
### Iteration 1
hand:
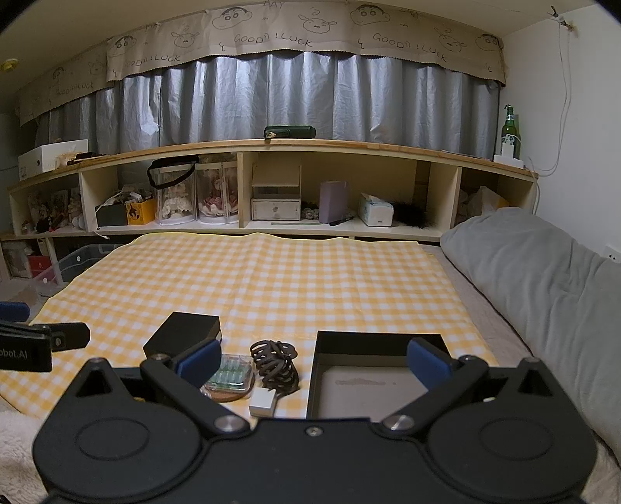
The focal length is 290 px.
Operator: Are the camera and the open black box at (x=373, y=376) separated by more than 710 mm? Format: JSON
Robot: {"value": false}
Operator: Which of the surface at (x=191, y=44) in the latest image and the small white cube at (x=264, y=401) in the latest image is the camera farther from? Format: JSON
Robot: {"value": "surface at (x=191, y=44) in the latest image"}
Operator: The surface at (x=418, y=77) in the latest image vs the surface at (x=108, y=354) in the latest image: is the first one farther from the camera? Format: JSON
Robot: {"value": true}

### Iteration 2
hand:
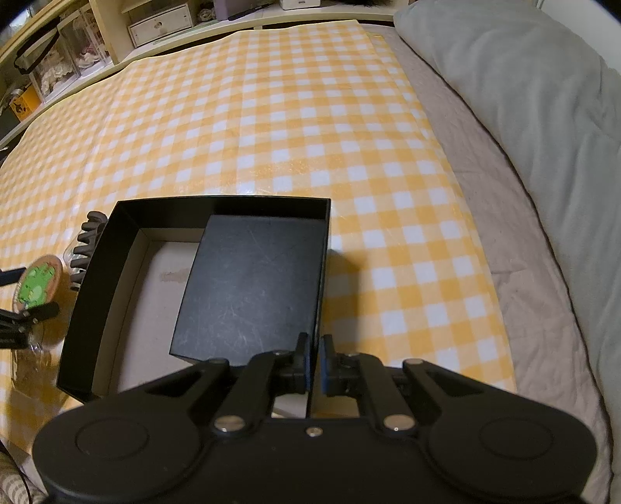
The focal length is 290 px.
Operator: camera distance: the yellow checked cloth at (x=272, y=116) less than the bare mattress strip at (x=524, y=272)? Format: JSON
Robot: {"value": false}
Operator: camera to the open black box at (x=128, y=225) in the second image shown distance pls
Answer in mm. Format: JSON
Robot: {"value_mm": 235}
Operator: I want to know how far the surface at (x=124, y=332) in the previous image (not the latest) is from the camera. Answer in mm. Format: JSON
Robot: {"value_mm": 477}
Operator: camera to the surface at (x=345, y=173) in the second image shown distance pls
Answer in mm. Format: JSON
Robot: {"value_mm": 292}
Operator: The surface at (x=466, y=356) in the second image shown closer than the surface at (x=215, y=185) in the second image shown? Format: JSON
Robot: {"value": true}
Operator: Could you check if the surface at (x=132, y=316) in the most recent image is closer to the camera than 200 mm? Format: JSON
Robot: {"value": false}
